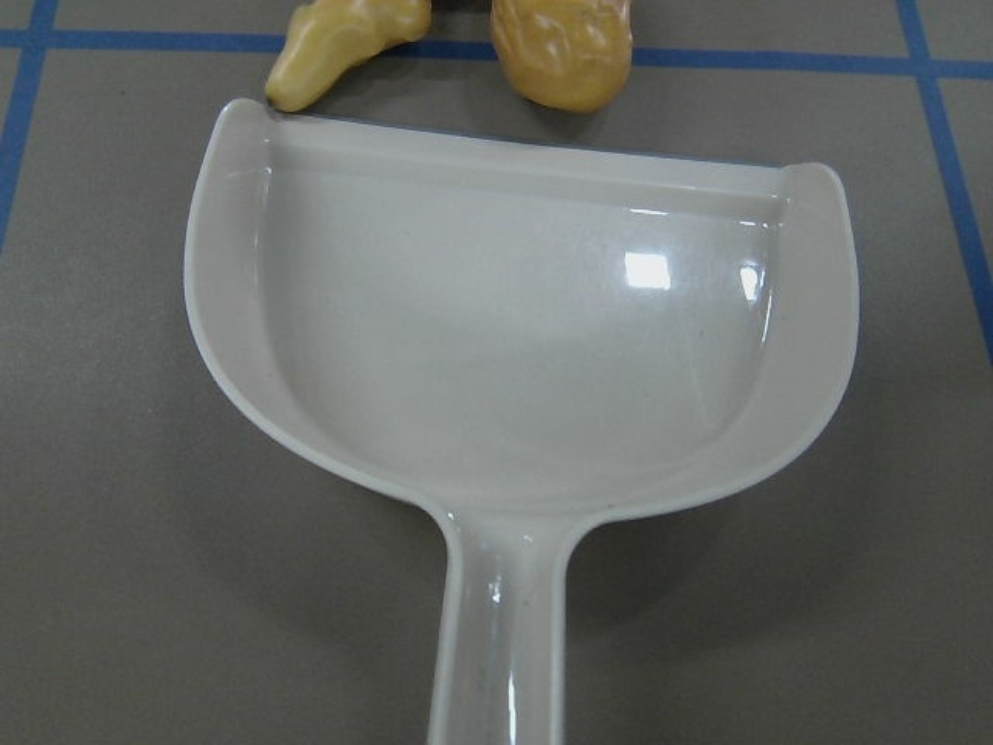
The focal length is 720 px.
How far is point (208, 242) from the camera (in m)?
0.250
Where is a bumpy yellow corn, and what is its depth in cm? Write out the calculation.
Pixel: (563, 50)
Edge pixels: (498, 55), (630, 55)
Span in pixels = 630 - 498 = 132 px
True span ≈ 5.2 cm
Distance from the camera = focal length · true span / span in pixels = 720 · 5.2 / 132 = 28.4 cm
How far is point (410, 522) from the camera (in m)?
0.253
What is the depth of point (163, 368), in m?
0.265
